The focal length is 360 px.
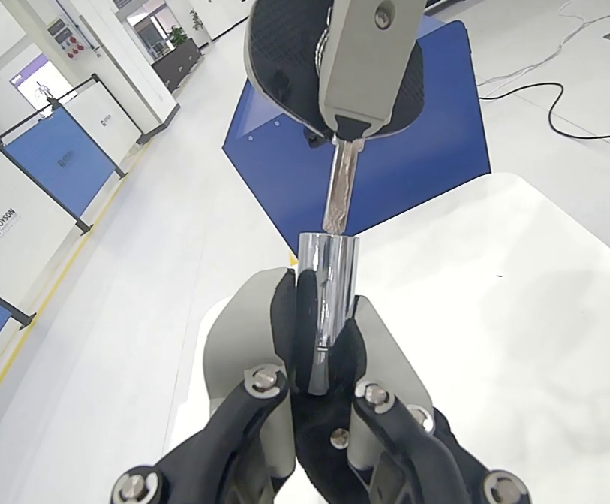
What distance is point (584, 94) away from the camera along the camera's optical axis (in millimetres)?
1726

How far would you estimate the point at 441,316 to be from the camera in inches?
17.05

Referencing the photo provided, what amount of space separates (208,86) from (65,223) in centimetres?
348.6

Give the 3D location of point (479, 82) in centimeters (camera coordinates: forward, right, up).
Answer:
(232.1, 108.8, 105.5)

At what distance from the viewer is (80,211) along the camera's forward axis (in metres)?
4.332

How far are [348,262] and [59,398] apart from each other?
2420 millimetres

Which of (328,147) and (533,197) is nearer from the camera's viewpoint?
(533,197)

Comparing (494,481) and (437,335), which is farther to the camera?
(437,335)

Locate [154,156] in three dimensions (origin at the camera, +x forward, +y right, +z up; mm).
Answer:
(5280, -2095, 1314)

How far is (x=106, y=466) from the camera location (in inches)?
53.31

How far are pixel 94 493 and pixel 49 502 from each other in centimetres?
29.8

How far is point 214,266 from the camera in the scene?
2.154m

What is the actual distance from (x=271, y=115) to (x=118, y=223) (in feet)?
11.928

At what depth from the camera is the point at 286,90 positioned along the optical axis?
0.375ft

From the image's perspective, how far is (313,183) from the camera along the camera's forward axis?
0.657m

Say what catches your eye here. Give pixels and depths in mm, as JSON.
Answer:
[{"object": "lock", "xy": [328, 291], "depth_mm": 106}, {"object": "key blade", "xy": [340, 192], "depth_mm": 116}, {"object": "blue panel", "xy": [422, 158], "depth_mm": 636}]

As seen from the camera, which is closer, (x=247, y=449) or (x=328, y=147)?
(x=247, y=449)

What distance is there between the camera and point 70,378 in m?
2.028
